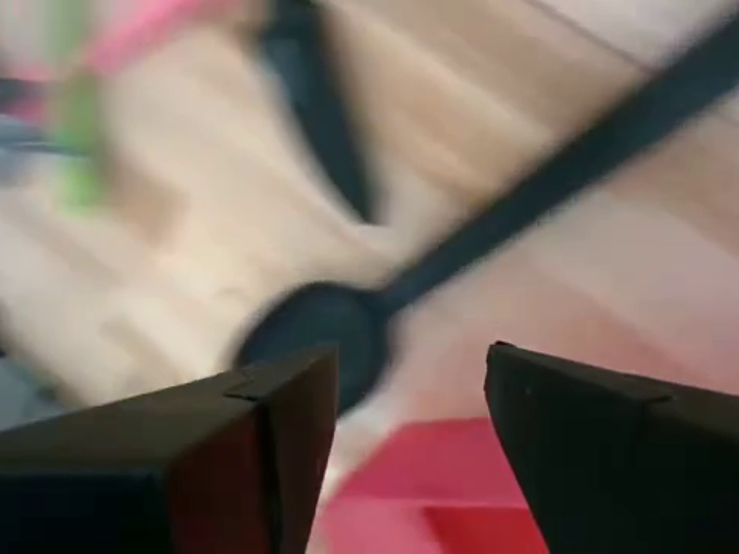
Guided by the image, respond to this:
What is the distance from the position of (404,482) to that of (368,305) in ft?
0.264

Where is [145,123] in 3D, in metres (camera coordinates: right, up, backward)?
(-0.123, 0.084, -0.273)

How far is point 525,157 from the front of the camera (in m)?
0.198

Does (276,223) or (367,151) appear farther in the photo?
(276,223)

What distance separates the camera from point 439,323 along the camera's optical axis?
240 mm

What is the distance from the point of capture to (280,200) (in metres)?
0.253

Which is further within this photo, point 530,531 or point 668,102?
point 530,531

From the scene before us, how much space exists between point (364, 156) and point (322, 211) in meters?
0.039

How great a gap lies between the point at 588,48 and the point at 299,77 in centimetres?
11.3

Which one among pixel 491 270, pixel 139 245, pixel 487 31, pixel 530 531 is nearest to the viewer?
pixel 487 31

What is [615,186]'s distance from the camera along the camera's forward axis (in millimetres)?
188

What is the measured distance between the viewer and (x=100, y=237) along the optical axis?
0.321 meters

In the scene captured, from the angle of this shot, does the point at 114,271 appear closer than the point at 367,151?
No

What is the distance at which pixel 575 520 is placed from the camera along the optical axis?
3.07 inches

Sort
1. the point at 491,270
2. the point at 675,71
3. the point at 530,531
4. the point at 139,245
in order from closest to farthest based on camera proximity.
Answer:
1. the point at 675,71
2. the point at 491,270
3. the point at 530,531
4. the point at 139,245

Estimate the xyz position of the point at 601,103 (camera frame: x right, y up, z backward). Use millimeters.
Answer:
(84, 63, -181)

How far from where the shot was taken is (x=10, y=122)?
0.304m

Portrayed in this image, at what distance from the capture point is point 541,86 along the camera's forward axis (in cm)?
18.7

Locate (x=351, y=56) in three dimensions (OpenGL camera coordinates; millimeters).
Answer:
(-8, 94, -213)

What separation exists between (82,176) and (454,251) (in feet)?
0.724

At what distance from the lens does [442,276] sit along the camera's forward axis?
21.4 cm

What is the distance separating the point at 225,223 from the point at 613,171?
0.191 meters

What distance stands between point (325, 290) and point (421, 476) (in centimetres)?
9.9
